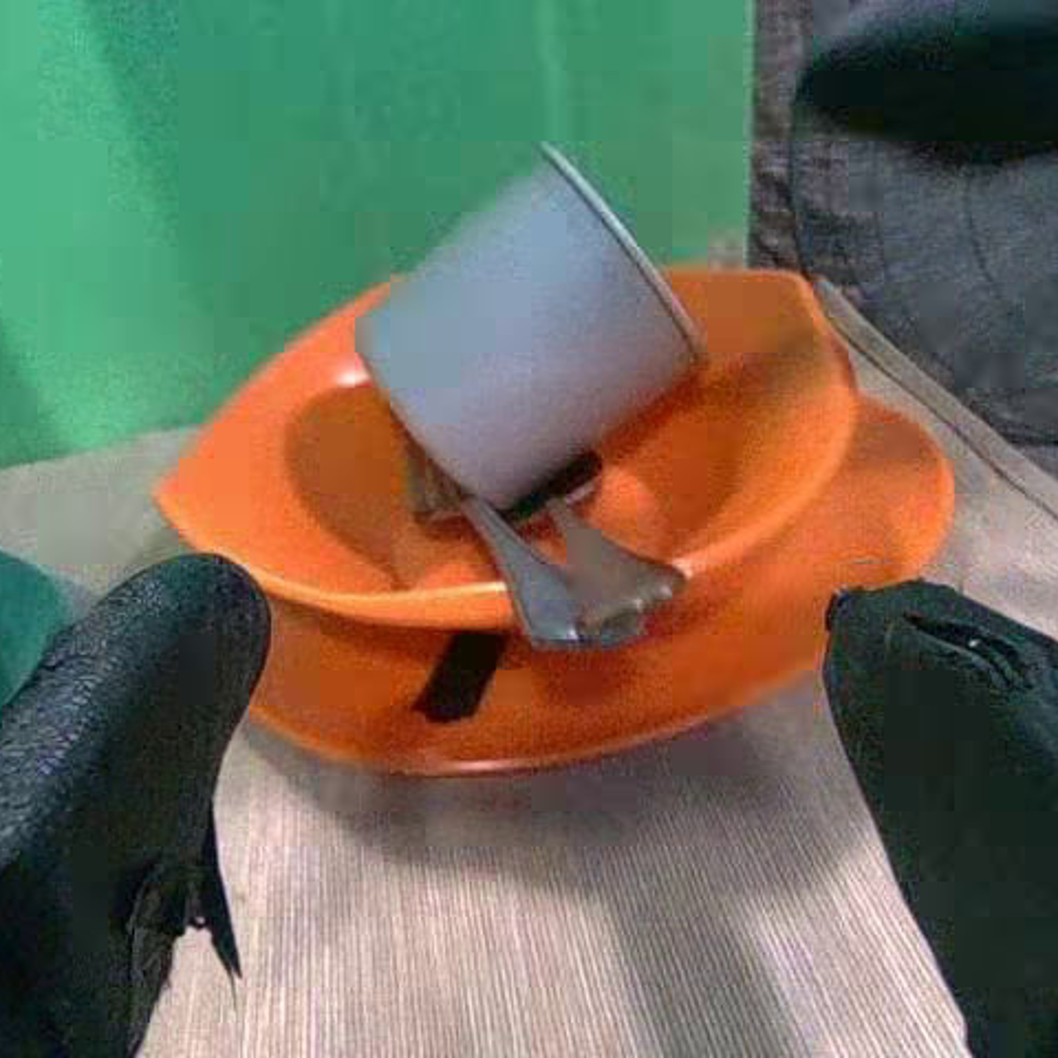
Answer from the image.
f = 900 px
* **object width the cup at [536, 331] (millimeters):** 77
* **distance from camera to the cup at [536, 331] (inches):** 9.4
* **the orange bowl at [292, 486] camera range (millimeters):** 267
